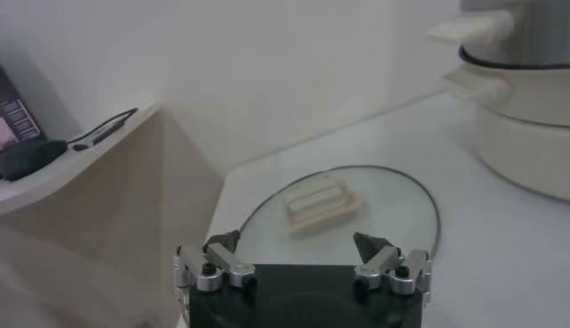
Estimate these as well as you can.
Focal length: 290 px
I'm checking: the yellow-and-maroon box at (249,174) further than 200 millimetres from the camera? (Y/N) I can't tell, because I don't see any yellow-and-maroon box.
distance from camera to the point at (523,83)? The point at (523,83) has a depth from the camera of 264 millimetres.
I'm trying to figure out if the point at (496,274) or the point at (127,237) is closer to the camera. Which? Between the point at (496,274) and the point at (127,237), the lens is nearest to the point at (496,274).
Which one is closer to the lens, the lid at (337,209) or the point at (412,40), in this image? Measured from the camera, the closer of the lid at (337,209) and the point at (412,40) is the lid at (337,209).
